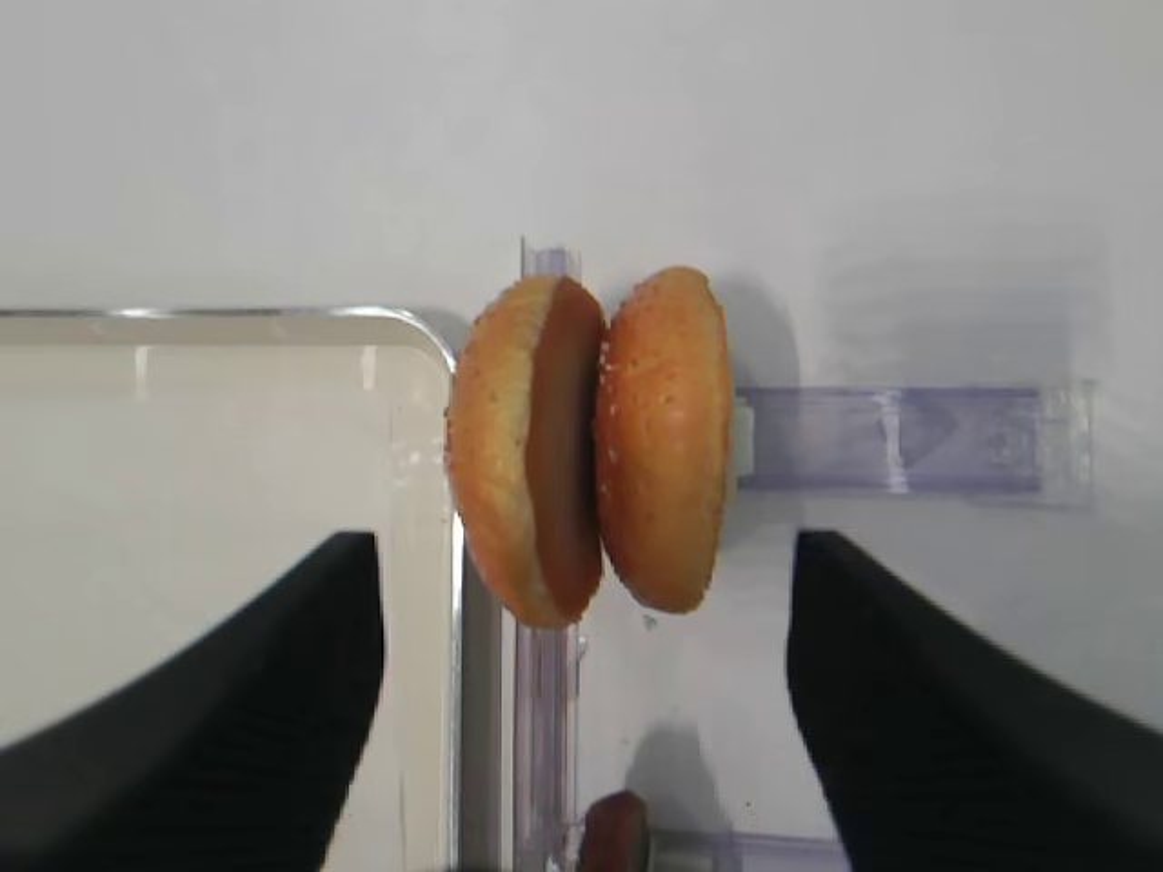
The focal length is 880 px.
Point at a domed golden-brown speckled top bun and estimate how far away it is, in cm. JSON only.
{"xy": [518, 444], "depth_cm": 19.7}
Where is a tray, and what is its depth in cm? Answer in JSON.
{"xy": [188, 449], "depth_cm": 32.8}
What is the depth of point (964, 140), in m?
0.287
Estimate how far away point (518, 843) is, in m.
0.308
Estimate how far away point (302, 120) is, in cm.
32.3
